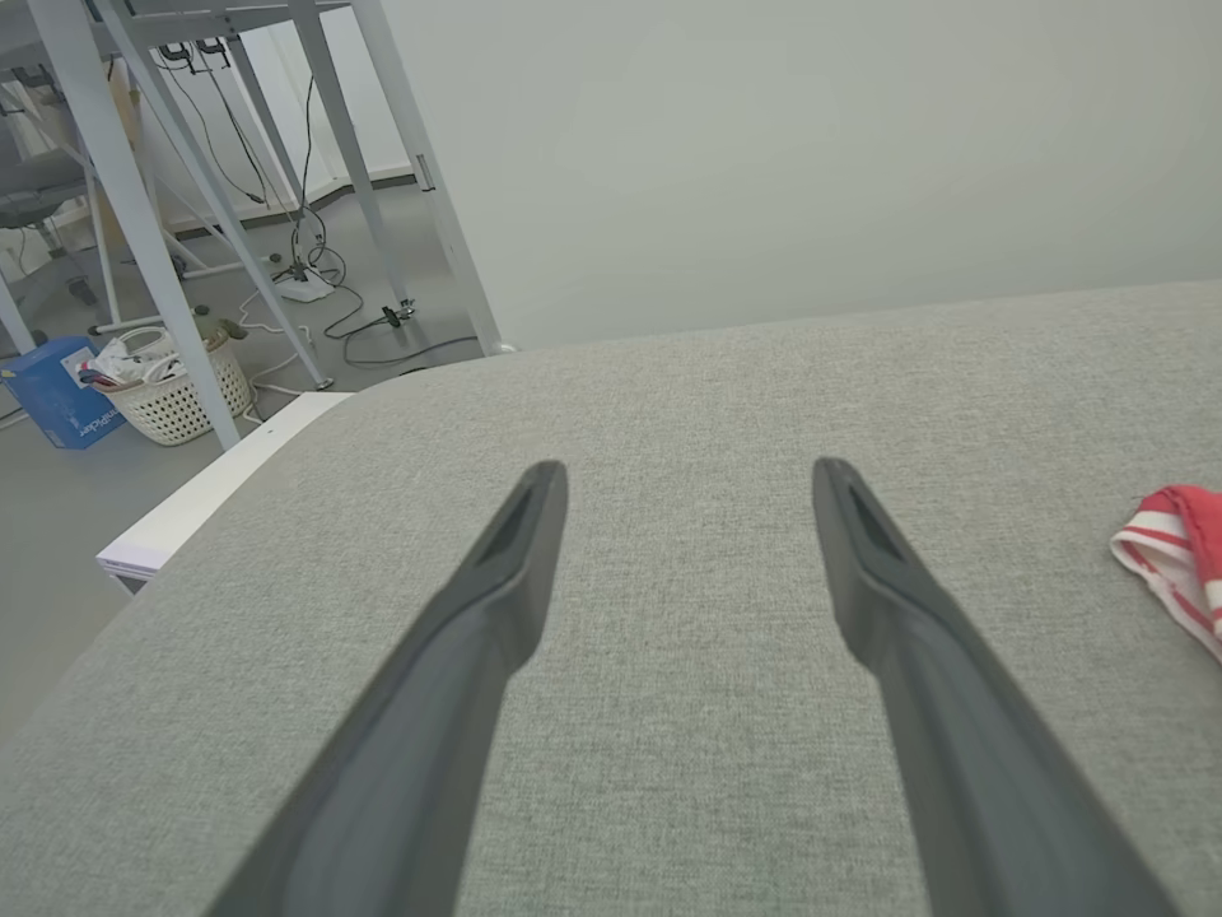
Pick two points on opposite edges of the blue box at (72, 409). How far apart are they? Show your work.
Physical size: about 23.0 cm
Endpoints: (37, 347), (92, 444)
Size in the image = sqrt((92 - 37)^2 + (444 - 347)^2) = 112 px
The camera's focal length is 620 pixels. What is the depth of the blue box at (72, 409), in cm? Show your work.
Distance from the camera = focal length * physical size / size in the image = 620 * 23.0 / 112 = 127.3 cm
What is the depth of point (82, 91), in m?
0.751
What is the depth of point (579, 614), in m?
0.232
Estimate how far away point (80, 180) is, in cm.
184.5
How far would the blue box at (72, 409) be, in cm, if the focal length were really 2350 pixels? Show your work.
Distance from the camera = focal length * physical size / size in the image = 2350 * 23.0 / 112 = 482.6 cm
